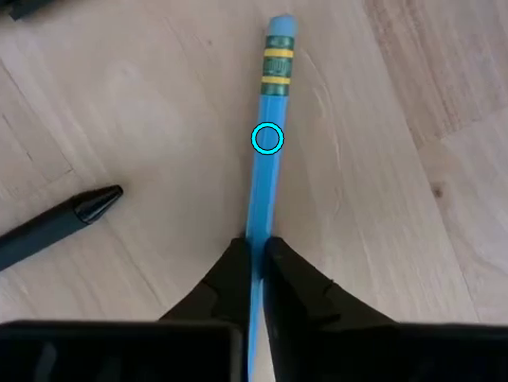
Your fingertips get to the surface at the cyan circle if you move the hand 0.1 inches to the right, 1.5 inches up and 0.1 inches back.
